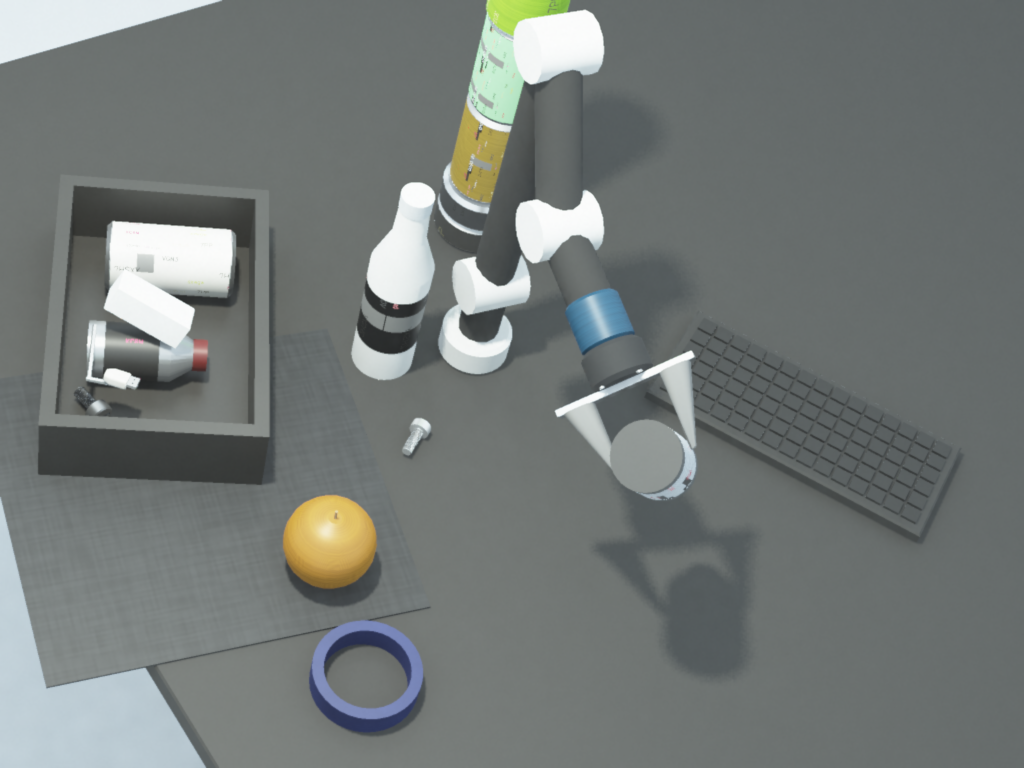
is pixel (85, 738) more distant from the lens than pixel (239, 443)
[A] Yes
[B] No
A
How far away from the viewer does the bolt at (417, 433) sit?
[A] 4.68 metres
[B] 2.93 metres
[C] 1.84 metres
C
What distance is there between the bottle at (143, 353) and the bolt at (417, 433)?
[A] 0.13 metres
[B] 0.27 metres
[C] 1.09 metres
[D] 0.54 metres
B
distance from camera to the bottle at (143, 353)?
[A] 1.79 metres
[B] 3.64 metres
A
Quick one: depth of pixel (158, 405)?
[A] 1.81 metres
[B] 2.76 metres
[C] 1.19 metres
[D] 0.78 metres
A
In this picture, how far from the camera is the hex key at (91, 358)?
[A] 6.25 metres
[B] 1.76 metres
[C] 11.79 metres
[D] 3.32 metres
B
